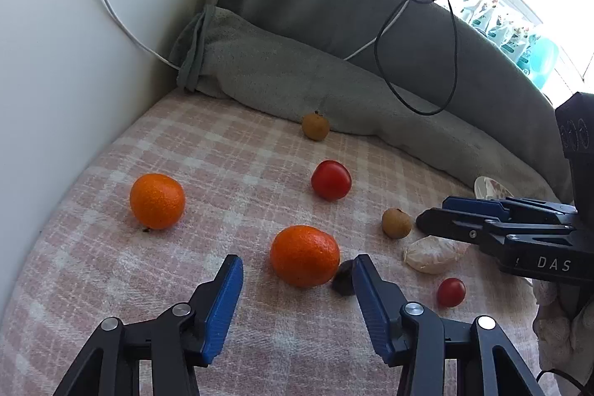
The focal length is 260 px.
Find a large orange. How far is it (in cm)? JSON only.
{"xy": [304, 254], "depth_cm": 13.4}
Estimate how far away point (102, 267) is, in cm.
11.4
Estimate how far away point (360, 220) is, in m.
0.212
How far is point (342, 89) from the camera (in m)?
0.269
